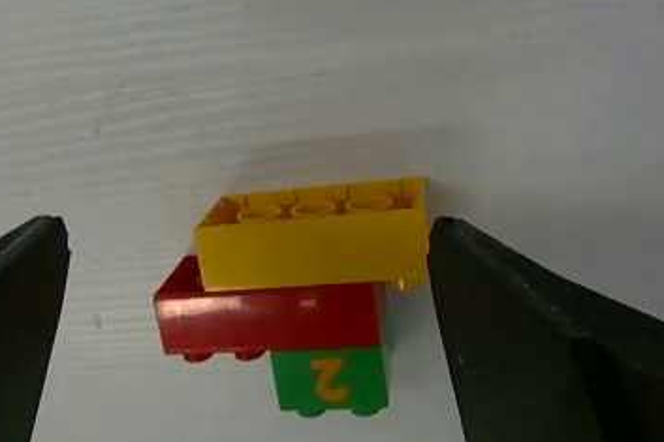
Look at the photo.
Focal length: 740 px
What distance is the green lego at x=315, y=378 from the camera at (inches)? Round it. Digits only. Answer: 8
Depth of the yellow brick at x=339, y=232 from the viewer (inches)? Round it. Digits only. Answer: 8
